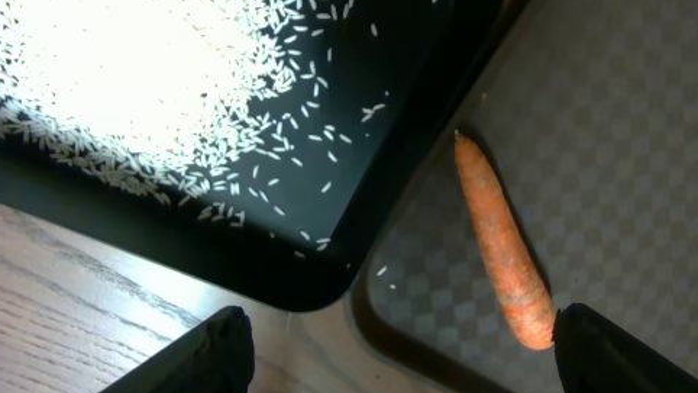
(1) Should the hand be moved left or right to match up with the black tray at column 254, row 263? Reply in plain English.
Solution: The answer is left.
(2) Estimate how much forward motion is left before the fingertips draw even with the black tray at column 254, row 263. In m, please. Round it. Reply in plain English.
Solution: The black tray at column 254, row 263 is 0.12 m ahead.
